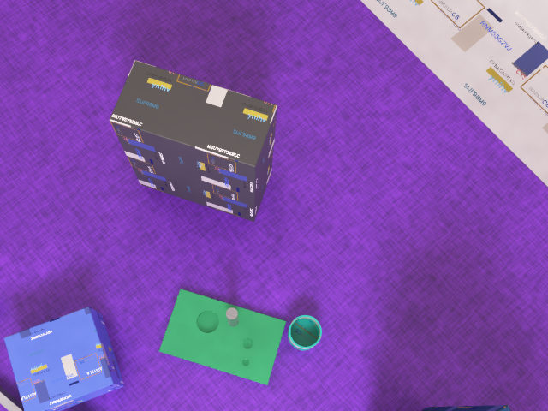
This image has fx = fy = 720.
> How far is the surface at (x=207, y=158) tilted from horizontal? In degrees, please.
90
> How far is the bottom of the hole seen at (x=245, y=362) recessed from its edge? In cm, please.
0.3
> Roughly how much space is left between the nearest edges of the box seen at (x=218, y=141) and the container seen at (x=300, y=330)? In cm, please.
11.8
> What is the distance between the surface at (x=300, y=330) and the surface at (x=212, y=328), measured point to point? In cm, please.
9.4
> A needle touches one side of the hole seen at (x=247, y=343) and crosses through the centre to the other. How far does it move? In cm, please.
1.1
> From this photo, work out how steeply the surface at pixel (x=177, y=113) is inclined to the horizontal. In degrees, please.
0
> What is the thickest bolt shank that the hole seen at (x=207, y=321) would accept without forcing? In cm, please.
2.4
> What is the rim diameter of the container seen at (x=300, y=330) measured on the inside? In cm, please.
3.1
